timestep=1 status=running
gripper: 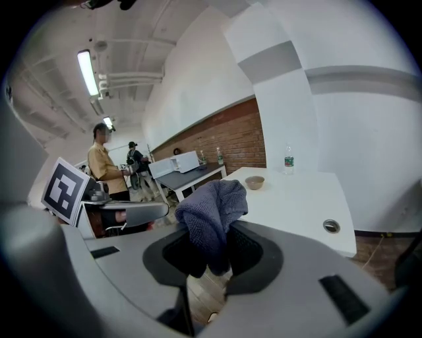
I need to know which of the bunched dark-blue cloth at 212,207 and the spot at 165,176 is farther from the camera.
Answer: The spot at 165,176
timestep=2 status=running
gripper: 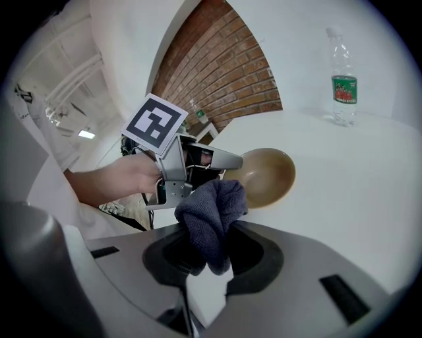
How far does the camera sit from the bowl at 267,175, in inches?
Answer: About 6.1 inches
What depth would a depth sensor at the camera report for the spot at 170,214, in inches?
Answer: About 10.3 inches
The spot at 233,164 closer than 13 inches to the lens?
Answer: Yes
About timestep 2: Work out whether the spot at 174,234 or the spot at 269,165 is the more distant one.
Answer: The spot at 269,165
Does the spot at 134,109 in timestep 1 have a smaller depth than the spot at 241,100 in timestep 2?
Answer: No
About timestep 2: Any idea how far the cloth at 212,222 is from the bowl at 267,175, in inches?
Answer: About 4.9 inches
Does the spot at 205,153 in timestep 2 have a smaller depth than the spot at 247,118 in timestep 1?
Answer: Yes
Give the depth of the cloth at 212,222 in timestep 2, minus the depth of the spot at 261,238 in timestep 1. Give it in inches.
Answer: 0.8 inches
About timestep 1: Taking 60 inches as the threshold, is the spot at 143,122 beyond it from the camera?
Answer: Yes
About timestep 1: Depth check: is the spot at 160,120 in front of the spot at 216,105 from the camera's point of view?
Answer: No
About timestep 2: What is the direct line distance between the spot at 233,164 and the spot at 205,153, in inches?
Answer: About 2.1 inches
